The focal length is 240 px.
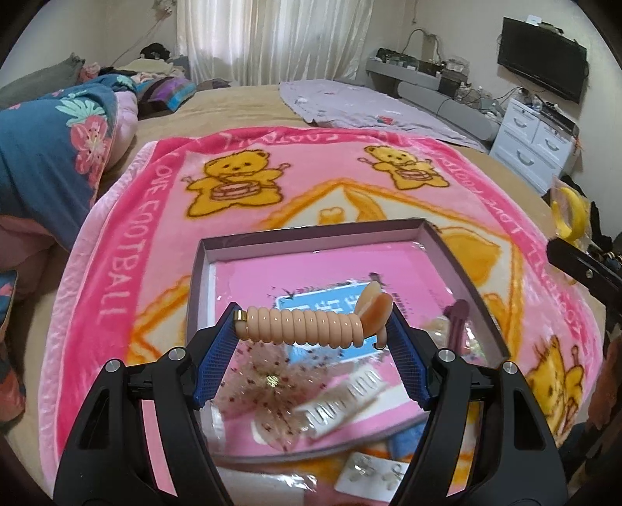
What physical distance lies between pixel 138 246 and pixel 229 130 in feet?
1.215

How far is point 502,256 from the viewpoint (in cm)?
32.5

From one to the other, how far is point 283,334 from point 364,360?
14.1 centimetres

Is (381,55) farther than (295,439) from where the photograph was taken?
Yes

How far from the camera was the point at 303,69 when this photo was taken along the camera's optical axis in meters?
2.082

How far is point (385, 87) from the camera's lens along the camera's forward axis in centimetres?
220.7

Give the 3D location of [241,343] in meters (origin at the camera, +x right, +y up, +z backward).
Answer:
(-0.055, -0.077, -0.178)

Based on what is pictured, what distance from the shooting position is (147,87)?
2.479 feet

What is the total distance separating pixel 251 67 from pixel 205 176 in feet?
7.523

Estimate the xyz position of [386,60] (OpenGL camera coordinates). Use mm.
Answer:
(897, 2192, -2065)

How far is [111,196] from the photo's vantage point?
32.6 centimetres

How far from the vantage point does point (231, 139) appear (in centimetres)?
51.1

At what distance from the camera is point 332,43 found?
189.7 centimetres

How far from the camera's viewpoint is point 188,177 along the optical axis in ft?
1.363

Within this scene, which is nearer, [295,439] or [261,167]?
[295,439]

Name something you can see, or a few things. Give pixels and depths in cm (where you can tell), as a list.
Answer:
- white hair clip [341, 397]: 15.0 cm
- dotted fabric flower [272, 382]: 16.7 cm
- pink bear blanket [128, 241]: 29.0 cm
- shallow box [435, 248]: 29.8 cm
- peach spiral hair tie [299, 328]
- blue card [311, 303]: 24.9 cm

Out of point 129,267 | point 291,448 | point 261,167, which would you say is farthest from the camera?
point 261,167

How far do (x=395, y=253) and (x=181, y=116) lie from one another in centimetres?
95.7
